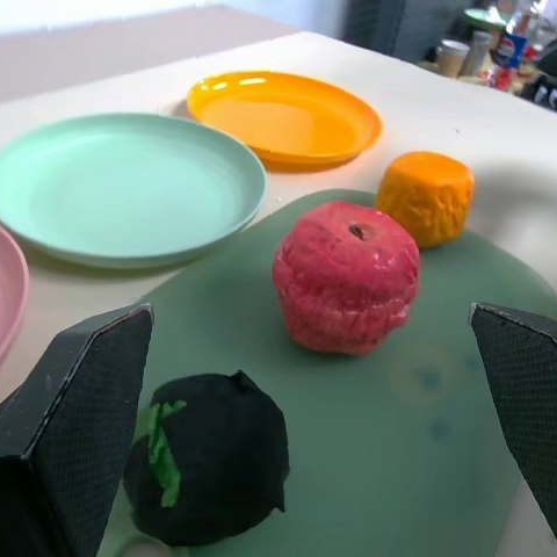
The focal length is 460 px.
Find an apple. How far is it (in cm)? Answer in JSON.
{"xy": [346, 263], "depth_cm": 20.9}
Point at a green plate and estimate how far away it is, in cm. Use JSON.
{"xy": [106, 190], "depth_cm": 34.0}
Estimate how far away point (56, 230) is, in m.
0.293
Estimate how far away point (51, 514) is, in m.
0.060
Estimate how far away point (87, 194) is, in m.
0.333
